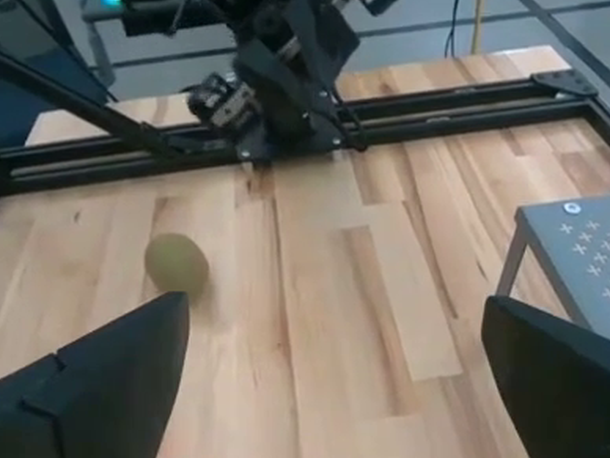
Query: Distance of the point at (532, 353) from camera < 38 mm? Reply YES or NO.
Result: NO
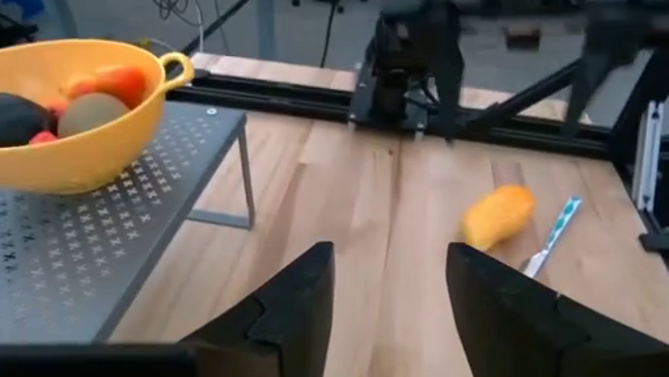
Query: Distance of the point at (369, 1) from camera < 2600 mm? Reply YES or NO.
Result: NO
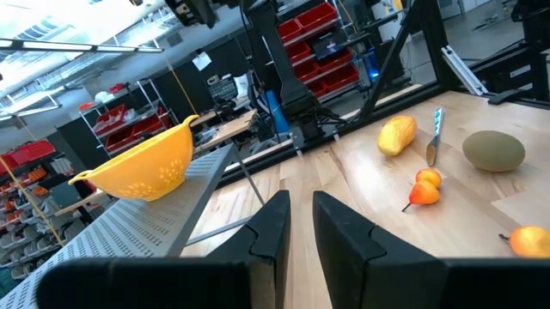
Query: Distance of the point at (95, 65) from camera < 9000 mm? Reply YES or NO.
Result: YES
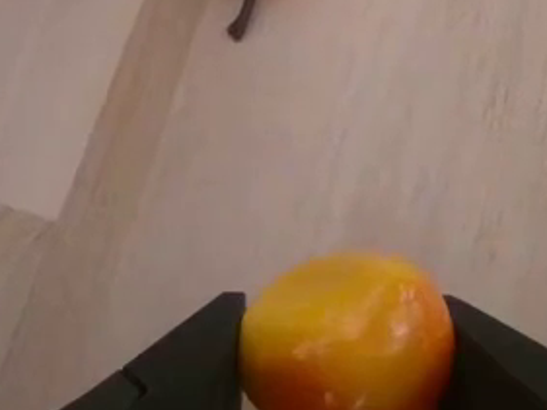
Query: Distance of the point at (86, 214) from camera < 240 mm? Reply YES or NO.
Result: YES
